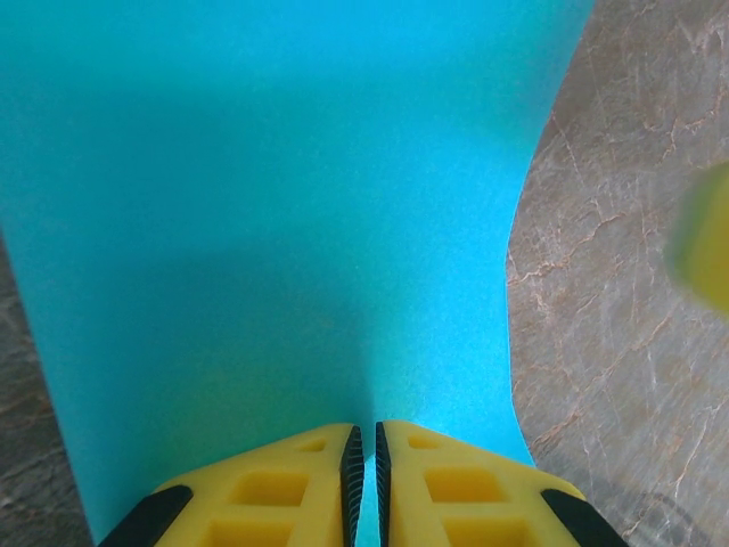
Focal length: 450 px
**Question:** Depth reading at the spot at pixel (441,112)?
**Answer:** Around 0.089 m

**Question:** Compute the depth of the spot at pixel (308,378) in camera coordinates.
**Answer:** Around 0.085 m

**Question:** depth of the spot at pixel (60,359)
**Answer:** Around 0.061 m

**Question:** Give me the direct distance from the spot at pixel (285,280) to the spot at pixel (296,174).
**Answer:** Around 0.018 m

